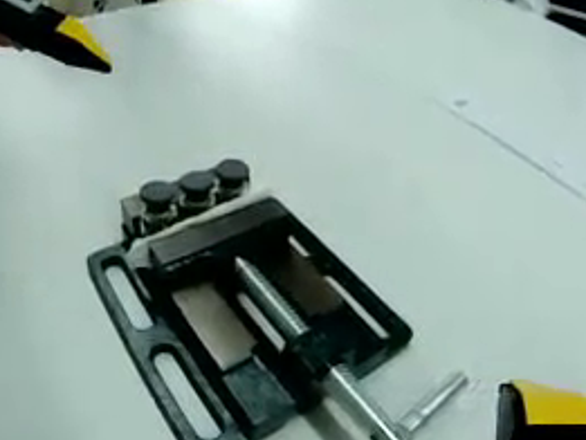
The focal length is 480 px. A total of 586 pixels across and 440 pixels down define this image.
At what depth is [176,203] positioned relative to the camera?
25.8 centimetres

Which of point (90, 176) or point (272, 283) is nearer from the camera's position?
point (272, 283)

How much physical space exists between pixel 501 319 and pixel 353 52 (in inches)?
15.53

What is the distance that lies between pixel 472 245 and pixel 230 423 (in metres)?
0.204

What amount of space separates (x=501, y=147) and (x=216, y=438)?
36.0 cm

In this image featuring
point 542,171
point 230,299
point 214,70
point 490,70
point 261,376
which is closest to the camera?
point 261,376

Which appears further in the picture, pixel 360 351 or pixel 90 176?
pixel 90 176

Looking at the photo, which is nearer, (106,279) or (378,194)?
(106,279)

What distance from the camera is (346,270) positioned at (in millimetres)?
290

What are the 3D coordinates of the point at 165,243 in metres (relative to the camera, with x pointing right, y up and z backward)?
(-0.066, -0.013, -0.242)

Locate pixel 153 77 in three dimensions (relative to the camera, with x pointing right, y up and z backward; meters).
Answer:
(-0.147, 0.152, -0.477)

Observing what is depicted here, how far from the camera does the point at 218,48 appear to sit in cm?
54.1

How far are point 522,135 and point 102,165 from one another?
39.6 centimetres

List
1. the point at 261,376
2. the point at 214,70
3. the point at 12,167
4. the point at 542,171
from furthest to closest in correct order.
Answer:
the point at 214,70
the point at 542,171
the point at 12,167
the point at 261,376

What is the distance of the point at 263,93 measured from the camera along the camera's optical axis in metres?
0.464

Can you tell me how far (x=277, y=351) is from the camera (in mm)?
221

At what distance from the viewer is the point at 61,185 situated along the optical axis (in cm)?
33.4

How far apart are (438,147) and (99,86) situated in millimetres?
344

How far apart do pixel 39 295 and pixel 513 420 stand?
0.844 feet

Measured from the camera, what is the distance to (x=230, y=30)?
59.2 centimetres

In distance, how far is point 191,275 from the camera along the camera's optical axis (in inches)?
9.55

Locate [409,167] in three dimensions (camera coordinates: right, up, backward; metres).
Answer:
(0.097, 0.041, -0.386)

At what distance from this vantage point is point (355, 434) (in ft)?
0.712
